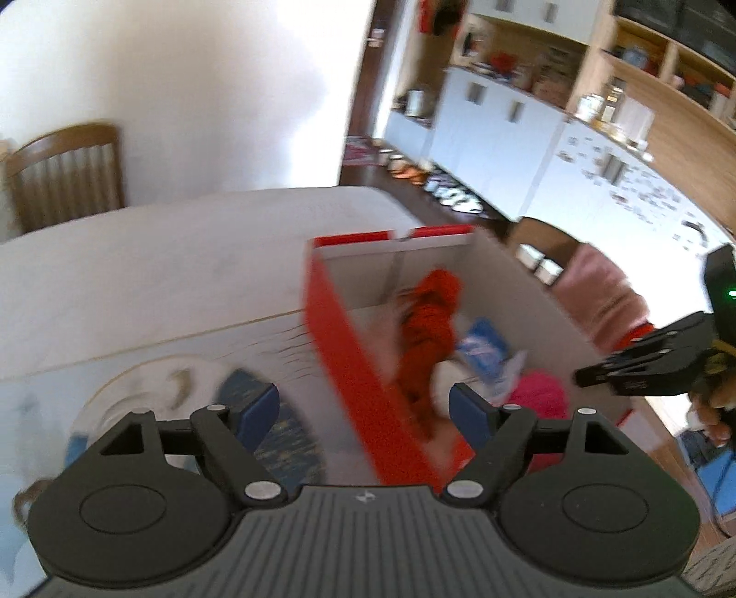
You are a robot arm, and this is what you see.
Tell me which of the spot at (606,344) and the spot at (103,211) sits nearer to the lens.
The spot at (606,344)
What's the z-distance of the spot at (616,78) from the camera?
Approximately 1267 millimetres
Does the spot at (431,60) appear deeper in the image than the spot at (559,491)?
Yes
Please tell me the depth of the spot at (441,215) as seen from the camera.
Approximately 2233 millimetres
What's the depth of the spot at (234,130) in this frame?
Approximately 1035 millimetres
